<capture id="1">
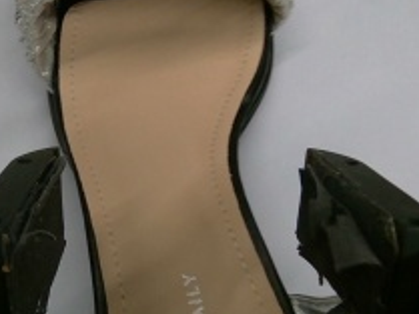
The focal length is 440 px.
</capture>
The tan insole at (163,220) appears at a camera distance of 12.5 centimeters.
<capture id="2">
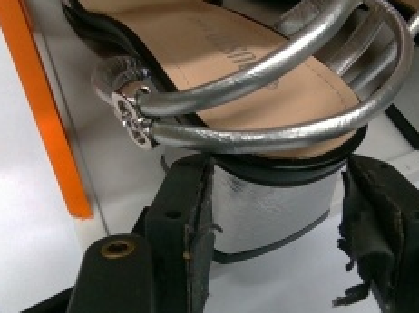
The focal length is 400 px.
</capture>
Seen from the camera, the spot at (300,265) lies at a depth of 14.7 centimeters.
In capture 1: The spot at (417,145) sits 18.7 centimeters from the camera.
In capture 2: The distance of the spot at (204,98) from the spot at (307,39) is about 2.7 centimeters.
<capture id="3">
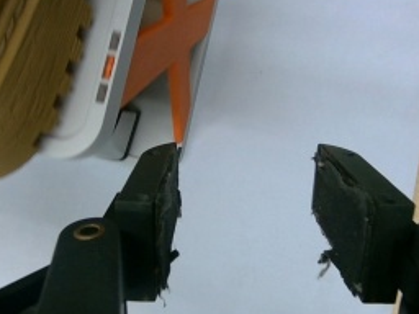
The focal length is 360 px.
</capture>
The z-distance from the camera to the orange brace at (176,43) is 25.5 centimeters.
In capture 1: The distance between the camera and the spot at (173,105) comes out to 15.2 centimeters.
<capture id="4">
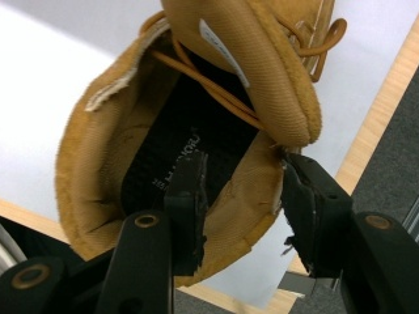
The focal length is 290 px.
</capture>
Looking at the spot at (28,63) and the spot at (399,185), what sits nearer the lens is the spot at (28,63).
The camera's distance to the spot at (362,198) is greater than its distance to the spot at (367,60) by 67.1 centimeters.
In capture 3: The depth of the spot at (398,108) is 31.4 centimeters.
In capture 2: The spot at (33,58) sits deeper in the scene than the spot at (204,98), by 3.7 centimeters.
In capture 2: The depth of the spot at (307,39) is 8.7 centimeters.
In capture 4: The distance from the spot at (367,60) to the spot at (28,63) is 30.4 centimeters.
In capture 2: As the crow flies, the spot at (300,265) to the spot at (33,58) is 11.5 centimeters.
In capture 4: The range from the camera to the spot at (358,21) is 25.0 centimeters.
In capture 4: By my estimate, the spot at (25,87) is 25.7 centimeters from the camera.
